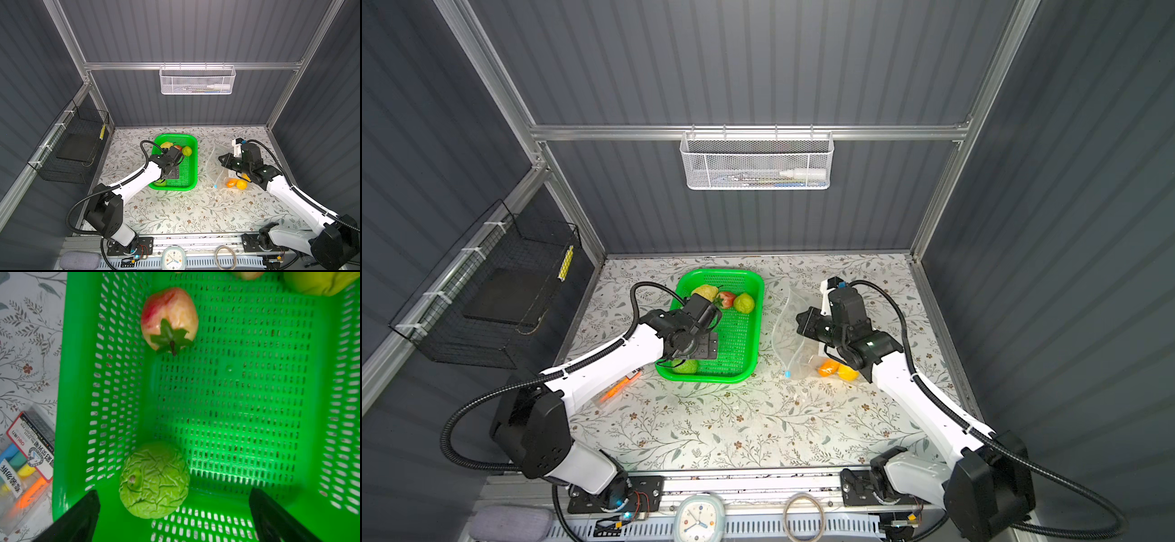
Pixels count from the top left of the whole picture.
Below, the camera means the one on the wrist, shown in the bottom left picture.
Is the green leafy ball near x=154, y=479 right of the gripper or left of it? left
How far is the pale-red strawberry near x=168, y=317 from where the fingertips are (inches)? roughly 6 in
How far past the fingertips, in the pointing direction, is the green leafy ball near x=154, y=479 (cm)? roughly 3 cm
